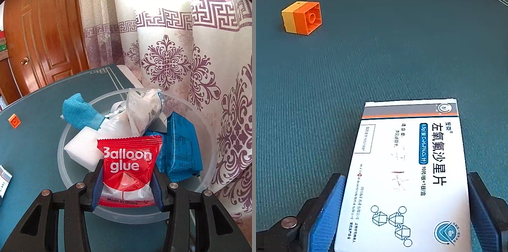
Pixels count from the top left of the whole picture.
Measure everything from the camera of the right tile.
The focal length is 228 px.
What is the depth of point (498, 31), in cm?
28.9
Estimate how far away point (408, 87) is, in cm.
19.7
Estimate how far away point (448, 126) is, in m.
0.134
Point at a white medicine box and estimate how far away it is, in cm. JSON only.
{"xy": [409, 183], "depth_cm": 11.0}
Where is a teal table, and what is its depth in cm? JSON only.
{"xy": [257, 153], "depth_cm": 14.2}
